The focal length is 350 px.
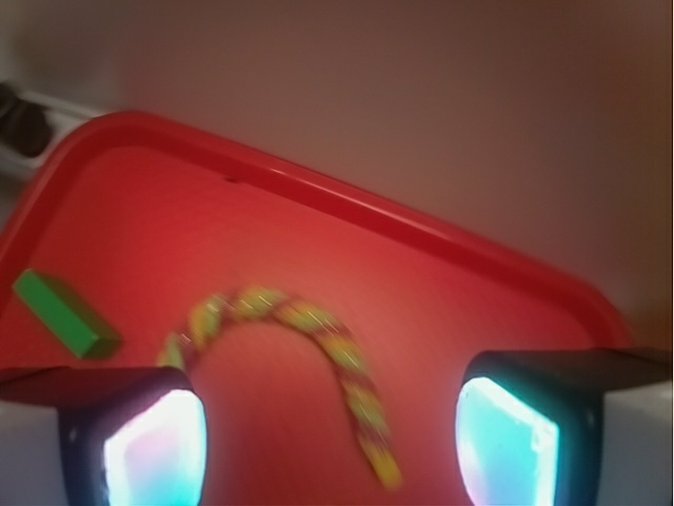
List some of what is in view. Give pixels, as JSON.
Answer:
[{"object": "green block", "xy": [61, 312]}]

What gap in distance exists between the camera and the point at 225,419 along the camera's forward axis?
195mm

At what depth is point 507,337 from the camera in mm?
218
